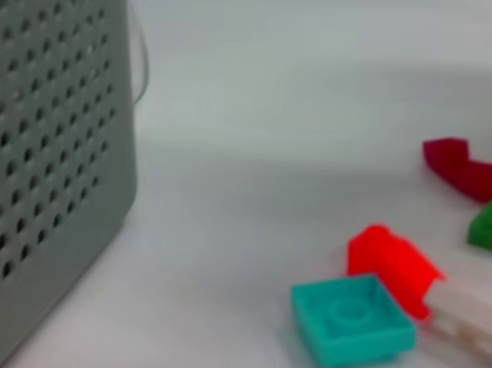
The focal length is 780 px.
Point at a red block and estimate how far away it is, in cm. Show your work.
Location: (376, 251)
Edge pixels: (350, 239), (428, 290)
Size in pixels = √((428 - 350)² + (290 - 239)²) = 93 px
True size ≈ 3.3 cm
Distance = focal length · true size / size in pixels = 780 · 3.3 / 93 = 27.7 cm
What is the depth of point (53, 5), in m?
0.259
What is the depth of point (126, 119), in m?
0.322
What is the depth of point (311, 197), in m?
0.358
